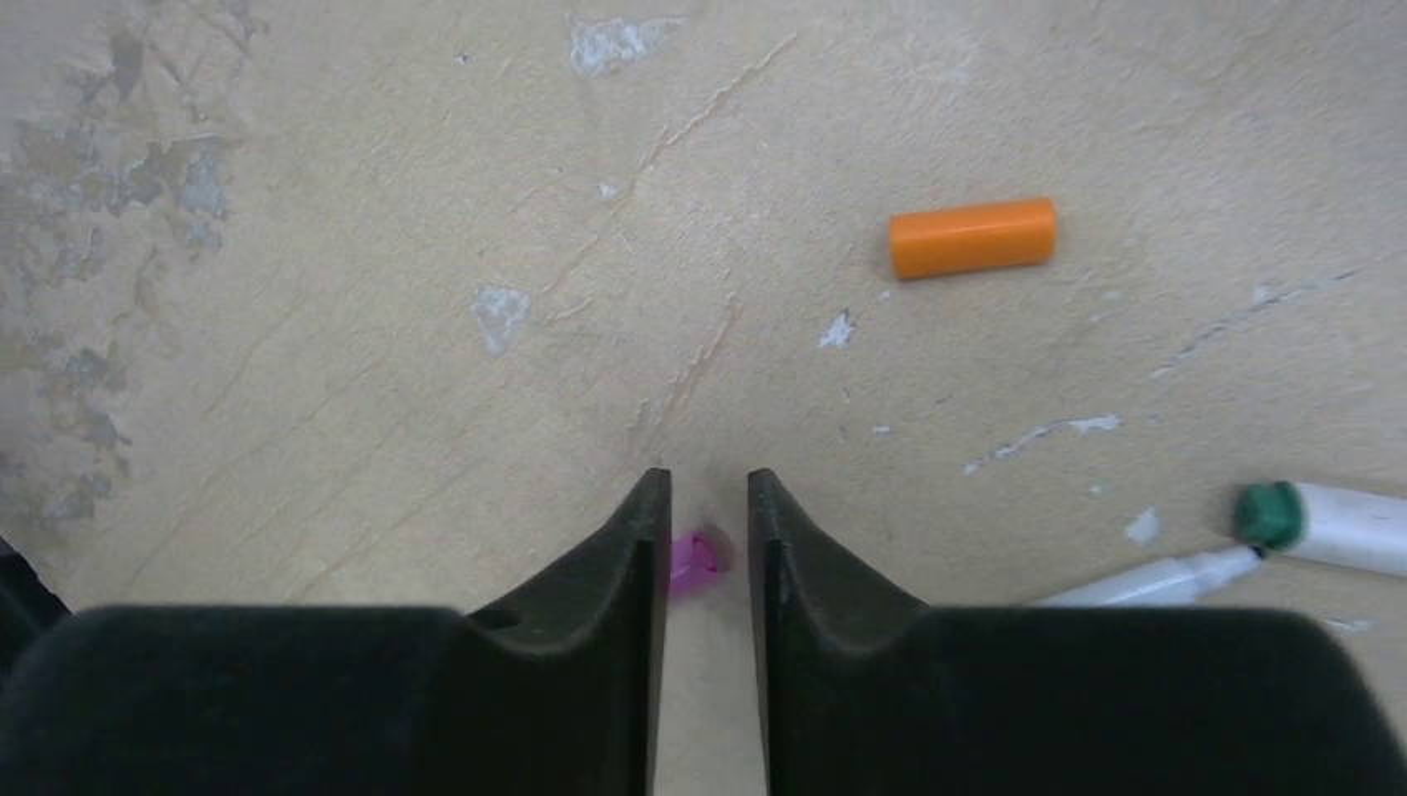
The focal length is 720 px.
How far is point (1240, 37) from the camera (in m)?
0.129
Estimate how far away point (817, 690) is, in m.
0.066
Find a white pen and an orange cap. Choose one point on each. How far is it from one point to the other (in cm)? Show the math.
White pen: at (1170, 581), depth ≈ 13.1 cm
Orange cap: at (984, 236), depth ≈ 13.7 cm
Offset in the image plane ≈ 7.3 cm
Depth offset = 13.7 − 13.1 = 0.6 cm
Total distance = √(offset in the image plane² + depth offset²) = √(7.3² + 0.6²) = 7.3 cm
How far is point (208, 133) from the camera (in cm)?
20.8
